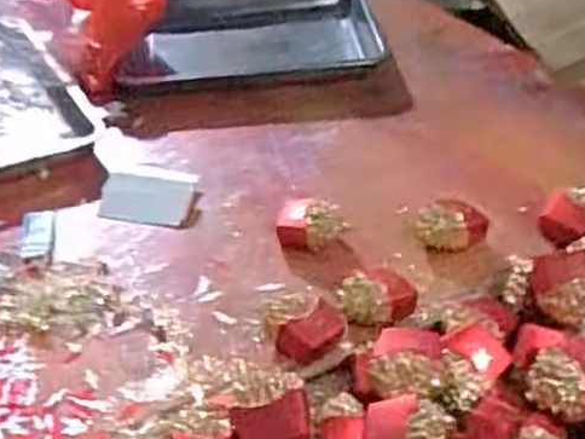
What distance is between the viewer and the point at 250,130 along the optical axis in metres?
1.326

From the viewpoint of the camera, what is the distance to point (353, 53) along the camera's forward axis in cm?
166.5

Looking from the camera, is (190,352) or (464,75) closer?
(190,352)

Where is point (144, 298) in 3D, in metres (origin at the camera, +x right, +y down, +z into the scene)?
(-0.179, 0.094, 1.024)

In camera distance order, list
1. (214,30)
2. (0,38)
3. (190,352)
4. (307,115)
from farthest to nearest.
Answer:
1. (214,30)
2. (0,38)
3. (307,115)
4. (190,352)

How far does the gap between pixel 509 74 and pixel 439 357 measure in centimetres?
73.0

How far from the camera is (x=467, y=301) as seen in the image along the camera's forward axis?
1.030 m

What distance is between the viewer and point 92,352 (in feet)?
3.142

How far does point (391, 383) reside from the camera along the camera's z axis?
2.802ft

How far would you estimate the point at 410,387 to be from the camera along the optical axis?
839 millimetres

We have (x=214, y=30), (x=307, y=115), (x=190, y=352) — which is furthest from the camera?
(x=214, y=30)

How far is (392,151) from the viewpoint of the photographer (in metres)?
1.330

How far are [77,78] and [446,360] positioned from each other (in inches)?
36.47

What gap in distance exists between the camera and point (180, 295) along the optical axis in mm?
1037

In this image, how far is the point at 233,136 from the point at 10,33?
1.943 feet

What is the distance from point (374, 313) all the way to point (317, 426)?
0.199 m

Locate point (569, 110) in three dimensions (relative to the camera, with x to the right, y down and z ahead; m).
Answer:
(0.416, -0.161, 1.404)

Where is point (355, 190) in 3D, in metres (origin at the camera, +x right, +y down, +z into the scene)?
(0.088, -0.040, 1.257)

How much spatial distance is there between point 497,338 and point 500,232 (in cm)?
22.0

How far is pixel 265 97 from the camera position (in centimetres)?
139.0

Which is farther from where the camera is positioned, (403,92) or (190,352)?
(403,92)

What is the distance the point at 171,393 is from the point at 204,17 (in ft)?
3.625

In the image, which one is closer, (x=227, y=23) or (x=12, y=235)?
(x=12, y=235)
